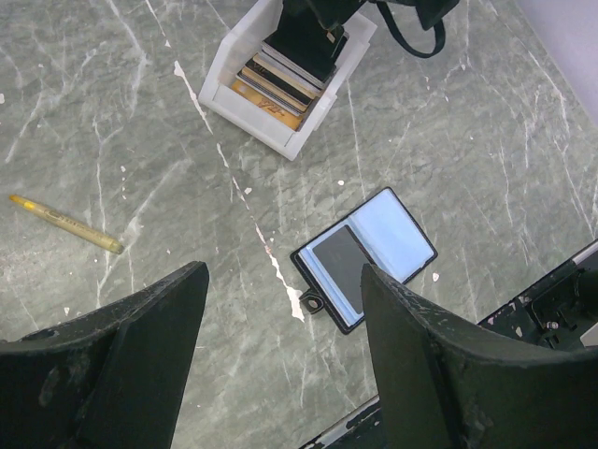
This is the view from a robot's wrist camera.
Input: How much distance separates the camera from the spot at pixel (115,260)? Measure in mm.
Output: About 346 mm.
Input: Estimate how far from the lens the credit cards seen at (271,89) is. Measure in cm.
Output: About 42.3 cm.
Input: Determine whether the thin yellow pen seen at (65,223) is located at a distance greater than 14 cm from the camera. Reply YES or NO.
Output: YES.
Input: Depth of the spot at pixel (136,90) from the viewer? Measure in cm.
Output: About 39.9 cm.
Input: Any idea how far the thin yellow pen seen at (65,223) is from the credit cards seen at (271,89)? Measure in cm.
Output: About 25.7 cm.
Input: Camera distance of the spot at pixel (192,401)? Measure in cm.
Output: About 33.2 cm.
